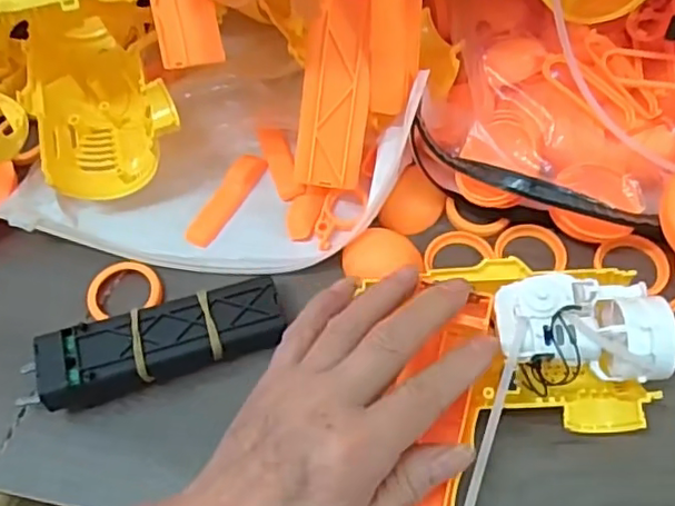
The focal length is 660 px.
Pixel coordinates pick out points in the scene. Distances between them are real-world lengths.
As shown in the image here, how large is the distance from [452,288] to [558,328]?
47 mm

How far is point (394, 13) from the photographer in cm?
29.2

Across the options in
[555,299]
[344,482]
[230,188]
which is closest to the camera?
[344,482]

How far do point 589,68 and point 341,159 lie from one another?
0.446ft

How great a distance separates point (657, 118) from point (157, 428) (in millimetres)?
289

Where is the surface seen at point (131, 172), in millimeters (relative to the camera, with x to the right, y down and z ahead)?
(-107, -42, 350)

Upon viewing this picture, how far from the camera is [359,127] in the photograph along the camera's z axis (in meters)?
0.33

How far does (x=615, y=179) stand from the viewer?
0.32 metres

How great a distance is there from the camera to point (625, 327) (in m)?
0.26

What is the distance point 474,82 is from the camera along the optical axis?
1.083ft

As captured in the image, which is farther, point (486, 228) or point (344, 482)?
point (486, 228)

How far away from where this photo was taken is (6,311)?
1.092 feet

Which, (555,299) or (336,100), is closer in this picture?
(555,299)

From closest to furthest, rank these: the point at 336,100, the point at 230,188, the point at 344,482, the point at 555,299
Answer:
the point at 344,482 → the point at 555,299 → the point at 336,100 → the point at 230,188

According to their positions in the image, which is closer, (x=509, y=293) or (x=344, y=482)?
(x=344, y=482)

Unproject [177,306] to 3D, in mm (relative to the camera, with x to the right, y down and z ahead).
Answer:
(-74, 25, 311)

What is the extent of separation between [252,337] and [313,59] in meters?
0.13

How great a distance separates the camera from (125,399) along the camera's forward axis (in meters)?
0.31

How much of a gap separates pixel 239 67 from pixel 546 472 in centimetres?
26.9

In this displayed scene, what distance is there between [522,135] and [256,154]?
147 millimetres

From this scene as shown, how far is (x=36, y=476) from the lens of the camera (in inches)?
11.76

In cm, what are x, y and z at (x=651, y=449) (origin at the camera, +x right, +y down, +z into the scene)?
(13.5, 8.5, 28.0)

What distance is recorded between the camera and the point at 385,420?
0.770 ft
